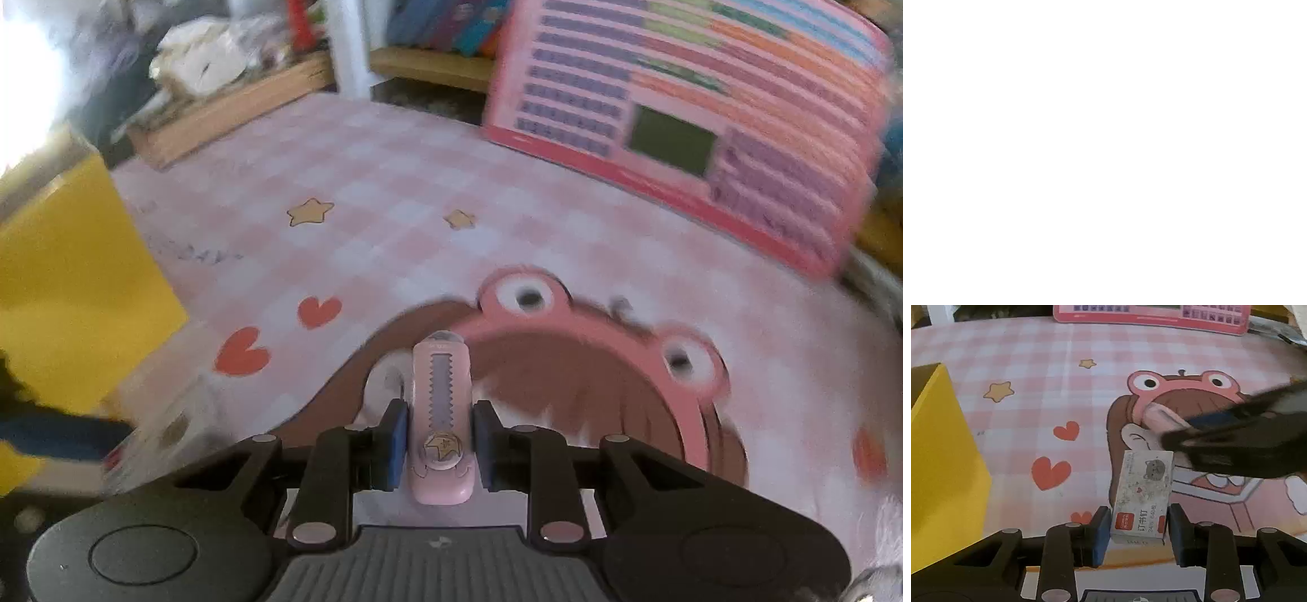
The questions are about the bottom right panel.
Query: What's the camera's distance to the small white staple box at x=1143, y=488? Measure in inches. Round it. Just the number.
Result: 6
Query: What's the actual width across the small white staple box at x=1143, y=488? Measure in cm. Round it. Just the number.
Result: 3
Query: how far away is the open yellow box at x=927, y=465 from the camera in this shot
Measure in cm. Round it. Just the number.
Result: 12
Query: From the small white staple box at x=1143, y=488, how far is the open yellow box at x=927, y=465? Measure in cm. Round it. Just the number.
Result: 11
